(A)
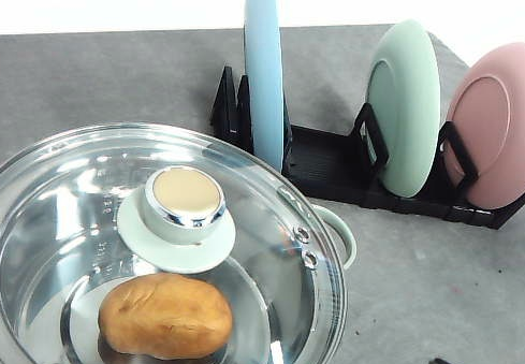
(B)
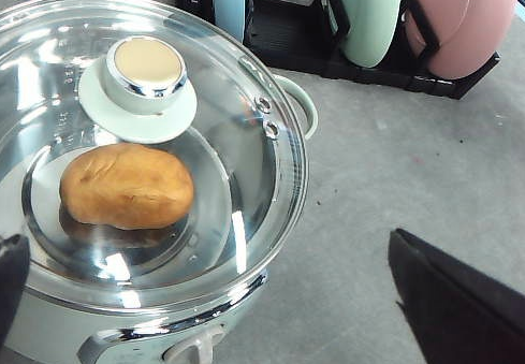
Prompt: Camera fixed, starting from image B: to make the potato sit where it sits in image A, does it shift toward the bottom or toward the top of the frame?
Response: Toward the bottom

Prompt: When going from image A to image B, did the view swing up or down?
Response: Down

